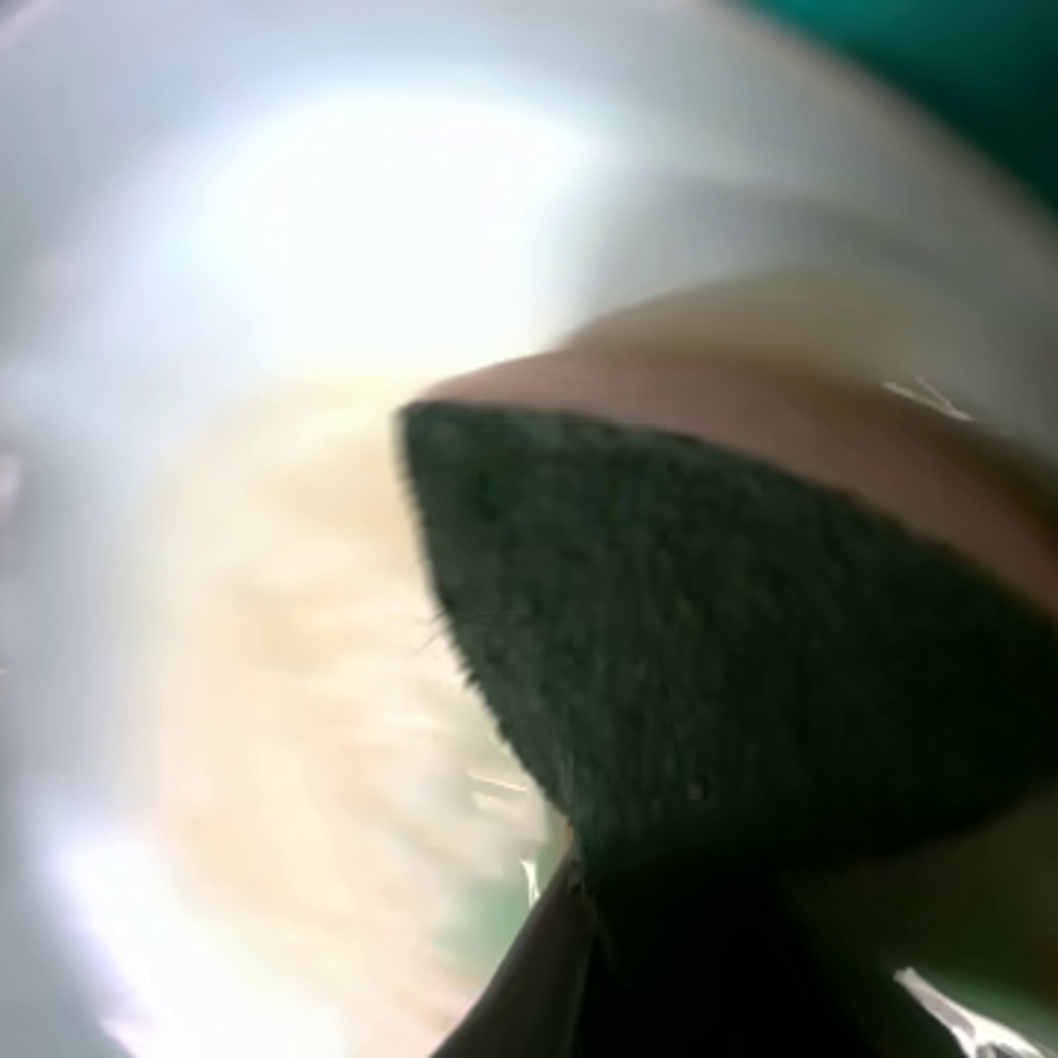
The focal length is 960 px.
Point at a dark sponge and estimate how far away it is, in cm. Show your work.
Pixel: (780, 695)
Opposite edges: (739, 865), (779, 471)
Span in the image = sqrt((779 - 739)^2 + (865 - 471)^2) = 396 px
Physical span: about 3.0 cm
Distance = focal length * physical span / span in the image = 960 * 3.0 / 396 = 7.3 cm
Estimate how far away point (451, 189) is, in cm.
8.6
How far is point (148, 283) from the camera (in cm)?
11.1
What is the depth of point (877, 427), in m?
0.078
